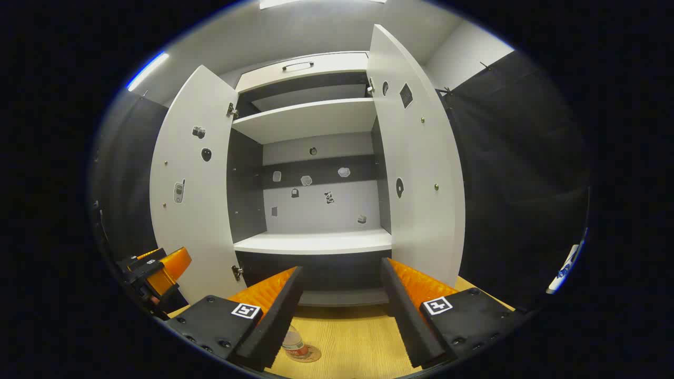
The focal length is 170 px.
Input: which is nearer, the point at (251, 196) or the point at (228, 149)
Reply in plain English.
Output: Looks like the point at (228, 149).
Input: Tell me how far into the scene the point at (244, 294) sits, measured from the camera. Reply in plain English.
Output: I'd estimate 84 millimetres.
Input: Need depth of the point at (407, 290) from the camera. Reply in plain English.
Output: It's 87 millimetres away.
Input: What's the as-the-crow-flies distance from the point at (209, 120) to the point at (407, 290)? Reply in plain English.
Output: 593 millimetres or so.
